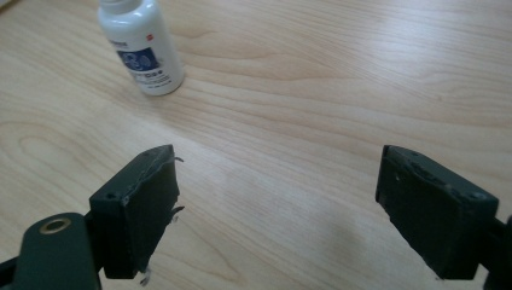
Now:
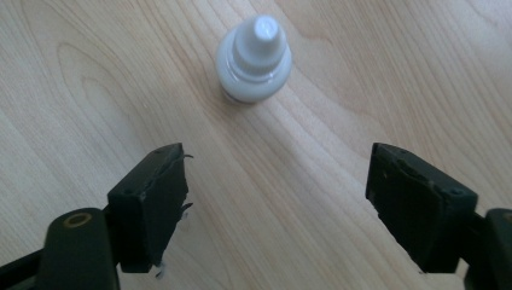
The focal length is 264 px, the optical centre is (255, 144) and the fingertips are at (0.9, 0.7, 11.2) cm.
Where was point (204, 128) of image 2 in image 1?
[139, 125]
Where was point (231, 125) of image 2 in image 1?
[162, 112]
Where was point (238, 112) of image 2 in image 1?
[164, 101]
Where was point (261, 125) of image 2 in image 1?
[188, 100]
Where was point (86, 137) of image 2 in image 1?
[25, 184]
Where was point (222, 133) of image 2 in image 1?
[158, 122]
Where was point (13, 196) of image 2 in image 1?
out of view
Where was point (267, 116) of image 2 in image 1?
[190, 92]
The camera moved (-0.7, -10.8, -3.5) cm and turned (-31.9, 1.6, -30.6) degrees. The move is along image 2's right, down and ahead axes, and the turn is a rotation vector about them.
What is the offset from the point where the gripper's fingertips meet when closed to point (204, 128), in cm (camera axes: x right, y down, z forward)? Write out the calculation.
In image 1: (139, 125)
Lens distortion: small
Corrected for the turn = (139, 125) rotated by (31.9, -1.6, 30.6) degrees = (174, -130)
Disparity in y = -130 − 128 = -258 px
Pixels from centre = -130 − 144 = -274 px
Depth = (focal length × move down − pixels from centre × move ahead) ÷ disparity = (264 × (-10.8) − (-274) × (-3.5)) ÷ (-258) = (-2851.2 − 959) ÷ (-258) = -3810.2 ÷ (-258) = 14.8 cm
Right of the camera = (x − centre x) × depth ÷ focal length = (204 − 255) × 14.8 ÷ 264 = -2.9 cm
Down from the camera = (y − centre y) × depth ÷ focal length = (128 − 144) × 14.8 ÷ 264 = -0.9 cm
Offset = (right, down, depth) − fingertips = (-2.9, -0.9, 14.8) − (0.9, 0.7, 11.2) = (-3.8, -1.6, 3.6) cm
Between the fingers? no
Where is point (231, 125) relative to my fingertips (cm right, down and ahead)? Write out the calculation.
In image 1: (162, 112)
Lens distortion: small
Corrected for the turn = (162, 112) rotated by (31.9, -1.6, 30.6) degrees = (209, -131)
Disparity in y = -131 − 125 = -256 px
Pixels from centre = -131 − 144 = -275 px
Depth = (focal length × move down − pixels from centre × move ahead) ÷ disparity = (264 × (-10.8) − (-275) × (-3.5)) ÷ (-256) = (-2851.2 − 962.5) ÷ (-256) = -3813.7 ÷ (-256) = 14.9 cm
Right of the camera = (x − centre x) × depth ÷ focal length = (231 − 255) × 14.9 ÷ 264 = -1.4 cm
Down from the camera = (y − centre y) × depth ÷ focal length = (125 − 144) × 14.9 ÷ 264 = -1.1 cm
Offset = (right, down, depth) − fingertips = (-1.4, -1.1, 14.9) − (0.9, 0.7, 11.2) = (-2.3, -1.8, 3.7) cm
Between the fingers? no
